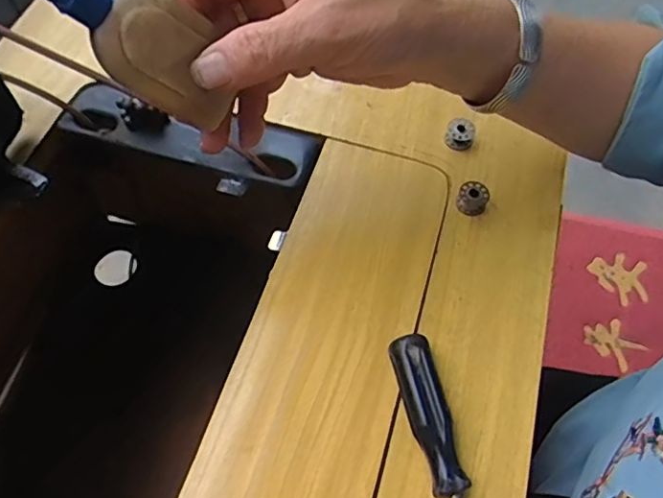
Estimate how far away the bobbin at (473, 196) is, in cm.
37.6
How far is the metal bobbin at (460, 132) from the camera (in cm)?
40.2
